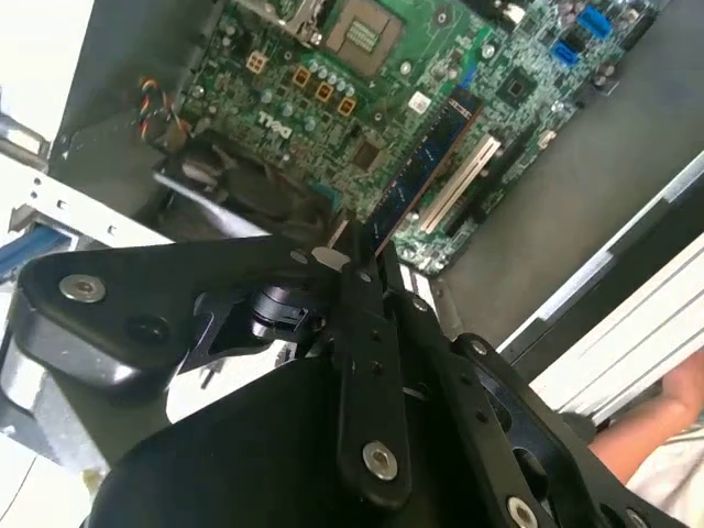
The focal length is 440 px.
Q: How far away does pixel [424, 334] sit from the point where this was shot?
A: I'd say 4.2 in.
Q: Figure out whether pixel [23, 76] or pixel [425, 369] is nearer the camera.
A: Pixel [425, 369], it seems.
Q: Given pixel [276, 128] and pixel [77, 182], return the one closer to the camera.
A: Looks like pixel [77, 182].
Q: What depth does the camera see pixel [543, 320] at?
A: Roughly 8.6 in from the viewpoint.
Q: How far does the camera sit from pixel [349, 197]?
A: Close to 13.7 in.
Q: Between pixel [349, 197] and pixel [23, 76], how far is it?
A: My estimate is 8.6 in.
